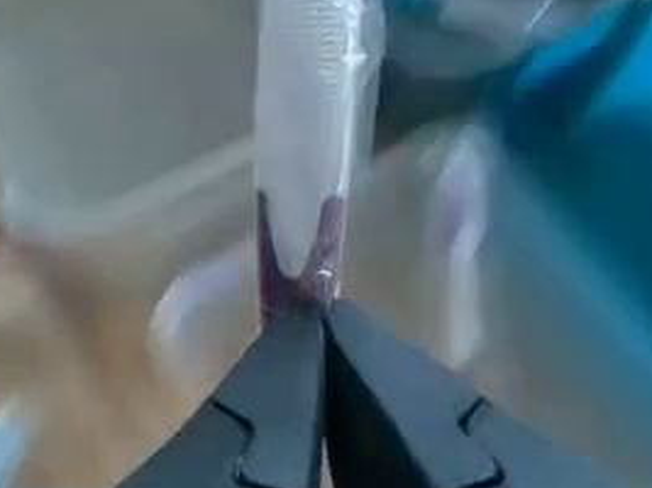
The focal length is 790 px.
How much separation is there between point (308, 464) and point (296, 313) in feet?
0.120

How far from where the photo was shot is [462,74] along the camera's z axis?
0.896 ft

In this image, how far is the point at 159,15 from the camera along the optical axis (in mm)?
373

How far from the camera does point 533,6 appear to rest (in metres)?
0.372

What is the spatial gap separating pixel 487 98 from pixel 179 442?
0.795 ft

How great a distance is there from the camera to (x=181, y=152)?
1.121ft

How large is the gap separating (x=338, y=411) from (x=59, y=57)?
0.317 metres

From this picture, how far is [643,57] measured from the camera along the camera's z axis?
0.335m

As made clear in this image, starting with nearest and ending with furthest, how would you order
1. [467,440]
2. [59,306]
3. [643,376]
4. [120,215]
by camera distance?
[467,440] < [120,215] < [643,376] < [59,306]

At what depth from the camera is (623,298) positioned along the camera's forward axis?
257mm

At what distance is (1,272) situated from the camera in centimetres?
30.1

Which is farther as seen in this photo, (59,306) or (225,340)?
(59,306)

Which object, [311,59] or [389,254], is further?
[389,254]

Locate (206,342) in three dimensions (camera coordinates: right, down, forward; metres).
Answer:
(-0.038, 0.031, 0.249)

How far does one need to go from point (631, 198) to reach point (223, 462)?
0.309 m

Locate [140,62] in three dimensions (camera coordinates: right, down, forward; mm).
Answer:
(-88, -86, 362)

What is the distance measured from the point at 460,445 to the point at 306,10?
0.205 ft

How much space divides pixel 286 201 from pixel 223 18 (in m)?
0.290

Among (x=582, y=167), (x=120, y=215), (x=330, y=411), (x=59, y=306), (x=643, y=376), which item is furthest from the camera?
(x=582, y=167)

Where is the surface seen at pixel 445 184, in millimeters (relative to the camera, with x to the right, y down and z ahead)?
(39, -20, 264)

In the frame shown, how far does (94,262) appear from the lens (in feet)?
0.838

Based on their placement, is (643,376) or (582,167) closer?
(643,376)

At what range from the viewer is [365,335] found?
0.092 m
